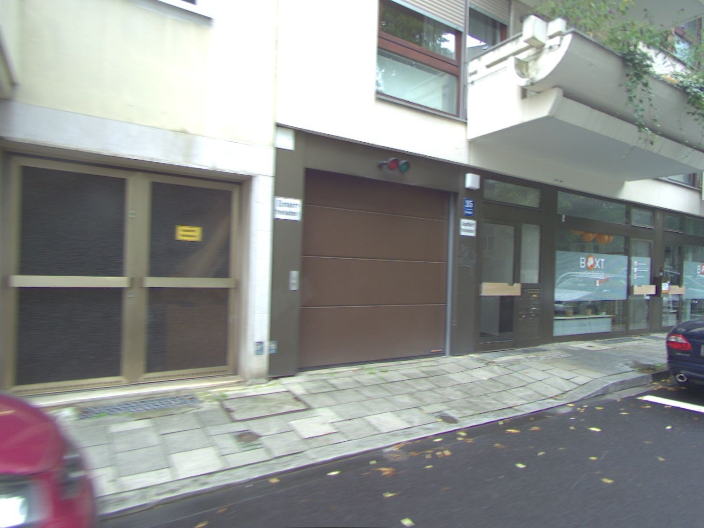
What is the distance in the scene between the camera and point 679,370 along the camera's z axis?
5.25 metres

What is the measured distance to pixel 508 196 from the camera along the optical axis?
849 centimetres

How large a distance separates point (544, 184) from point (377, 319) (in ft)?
13.6

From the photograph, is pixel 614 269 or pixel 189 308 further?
pixel 614 269

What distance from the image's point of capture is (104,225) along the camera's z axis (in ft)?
14.0

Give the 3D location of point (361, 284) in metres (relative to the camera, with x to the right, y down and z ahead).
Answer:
(0.13, 0.27, 5.95)

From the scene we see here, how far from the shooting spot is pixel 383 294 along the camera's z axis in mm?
6175

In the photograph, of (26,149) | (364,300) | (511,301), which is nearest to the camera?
(26,149)

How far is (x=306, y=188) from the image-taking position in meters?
5.48

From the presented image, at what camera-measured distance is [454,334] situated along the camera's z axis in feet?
22.0

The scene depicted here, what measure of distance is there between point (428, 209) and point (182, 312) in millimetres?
3830

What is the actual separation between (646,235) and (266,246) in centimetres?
930

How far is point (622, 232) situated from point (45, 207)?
10319 millimetres

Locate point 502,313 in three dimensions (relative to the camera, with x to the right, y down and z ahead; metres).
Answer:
(2.66, 0.84, 7.78)

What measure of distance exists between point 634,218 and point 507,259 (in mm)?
4292

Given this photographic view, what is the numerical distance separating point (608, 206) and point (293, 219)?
29.7 ft

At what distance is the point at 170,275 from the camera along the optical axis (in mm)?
4664

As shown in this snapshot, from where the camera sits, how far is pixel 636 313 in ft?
34.1

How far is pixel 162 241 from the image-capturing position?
15.2 feet

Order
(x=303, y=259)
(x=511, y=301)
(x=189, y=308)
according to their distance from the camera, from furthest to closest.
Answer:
(x=511, y=301)
(x=303, y=259)
(x=189, y=308)

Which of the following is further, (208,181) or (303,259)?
(303,259)

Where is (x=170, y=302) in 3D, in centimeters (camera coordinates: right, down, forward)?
(-199, 40, 468)

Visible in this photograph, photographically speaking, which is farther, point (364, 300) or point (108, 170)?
point (364, 300)
